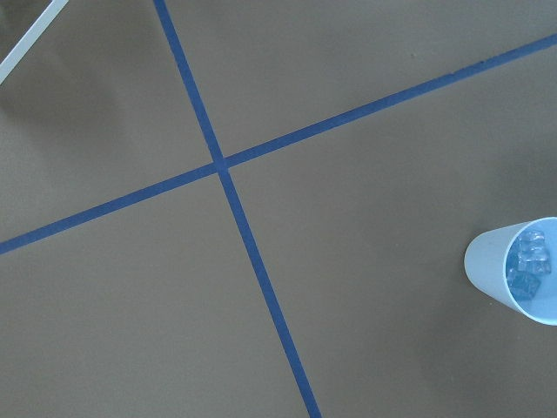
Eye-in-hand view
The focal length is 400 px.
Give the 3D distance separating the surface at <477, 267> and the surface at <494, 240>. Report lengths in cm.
3.3 centimeters.

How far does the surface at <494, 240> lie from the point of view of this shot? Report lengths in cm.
31.9 centimeters.

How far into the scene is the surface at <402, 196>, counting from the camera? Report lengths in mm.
374 millimeters.

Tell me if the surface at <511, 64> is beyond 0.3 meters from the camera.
Yes.

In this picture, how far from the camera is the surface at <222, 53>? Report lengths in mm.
379 millimeters.

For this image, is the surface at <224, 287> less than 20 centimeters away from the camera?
No.

